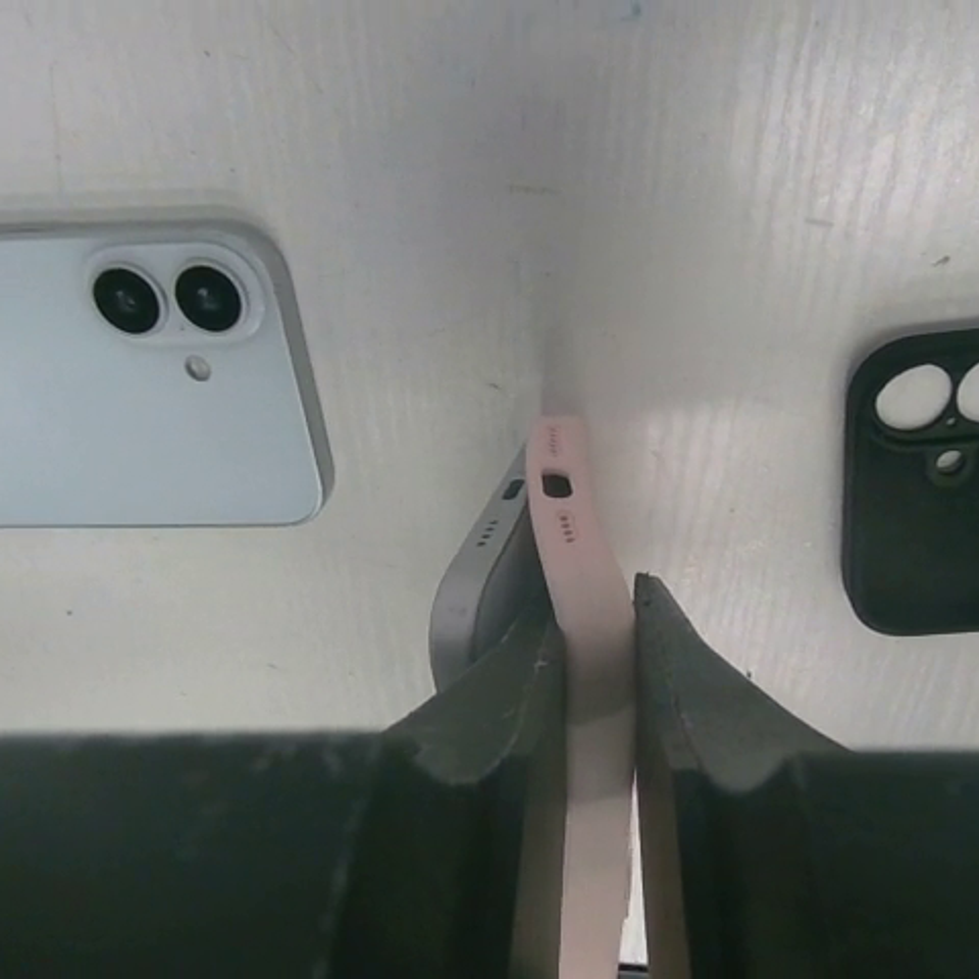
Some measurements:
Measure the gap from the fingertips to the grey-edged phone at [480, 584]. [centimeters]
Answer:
2.8
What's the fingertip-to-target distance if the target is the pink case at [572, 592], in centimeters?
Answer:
2.9
